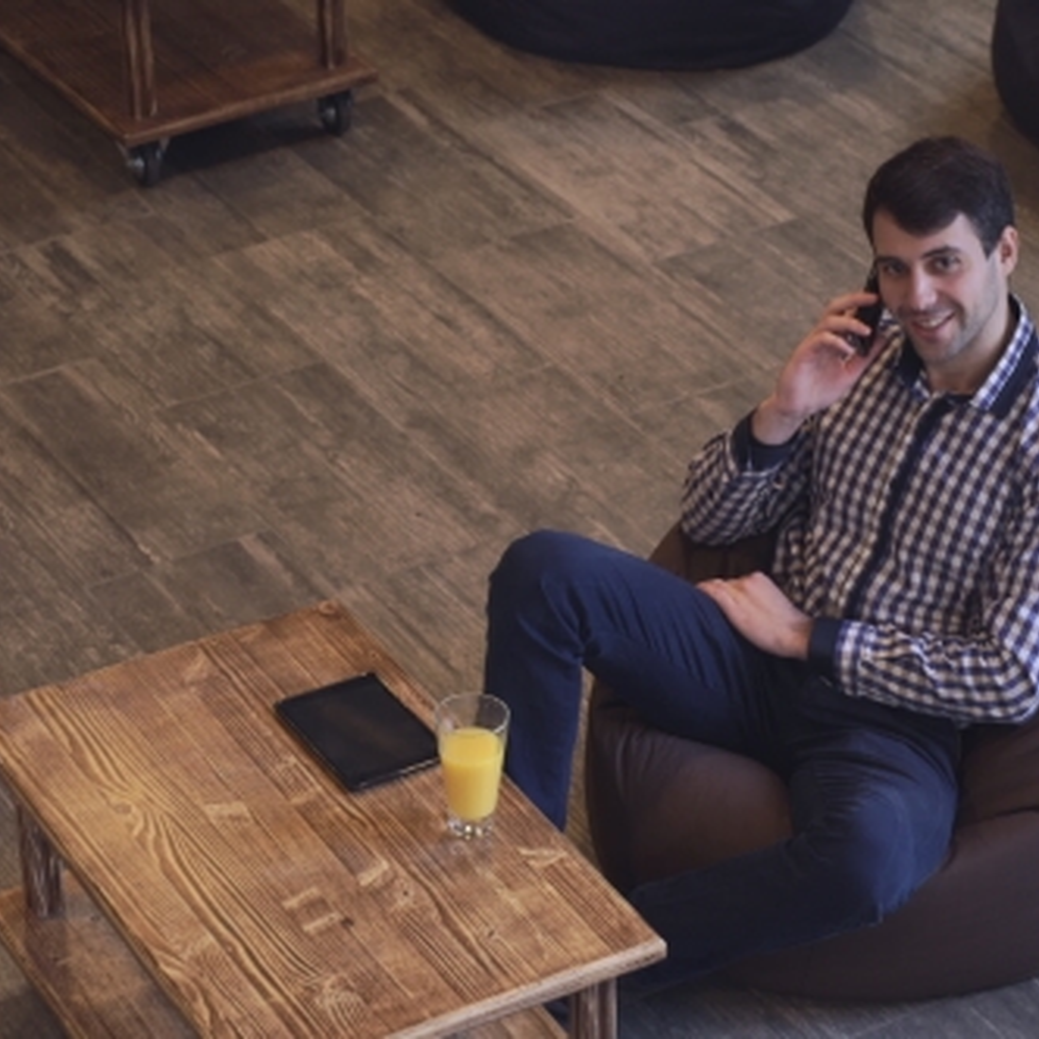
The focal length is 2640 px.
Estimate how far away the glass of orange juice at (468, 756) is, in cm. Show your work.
Endpoints: (471, 692), (471, 837)
True span ≈ 15.3 cm
Span in pixels = 837 - 692 = 145 px
Depth = focal length · true span / span in pixels = 2640 · 15.3 / 145 = 278.6 cm
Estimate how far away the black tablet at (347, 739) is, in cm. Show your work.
Endpoints: (275, 704), (437, 763)
True span ≈ 19.1 cm
Span in pixels = √((437 - 275)² + (763 - 704)²) = 172 px
Depth = focal length · true span / span in pixels = 2640 · 19.1 / 172 = 293.2 cm
